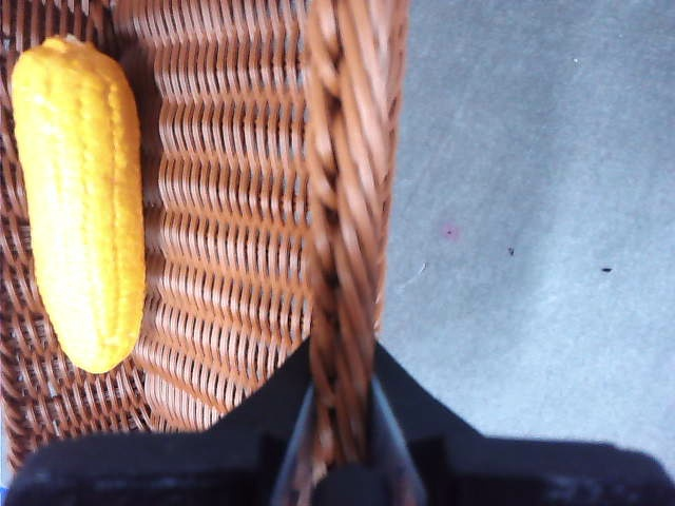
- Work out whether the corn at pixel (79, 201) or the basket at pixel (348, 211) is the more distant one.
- The corn, by depth.
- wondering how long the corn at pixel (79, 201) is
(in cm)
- around 13.6 centimeters
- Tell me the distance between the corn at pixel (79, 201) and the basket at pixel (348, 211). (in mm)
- About 139 millimeters, straight-line.
